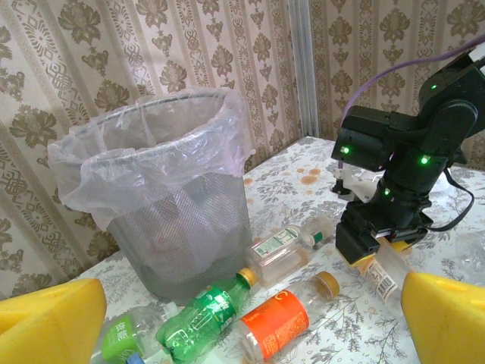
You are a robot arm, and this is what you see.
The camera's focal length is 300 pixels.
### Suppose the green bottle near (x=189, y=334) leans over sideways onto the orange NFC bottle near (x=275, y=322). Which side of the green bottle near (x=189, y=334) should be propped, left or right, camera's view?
Right

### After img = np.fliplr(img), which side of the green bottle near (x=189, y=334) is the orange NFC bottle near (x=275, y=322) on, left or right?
Left

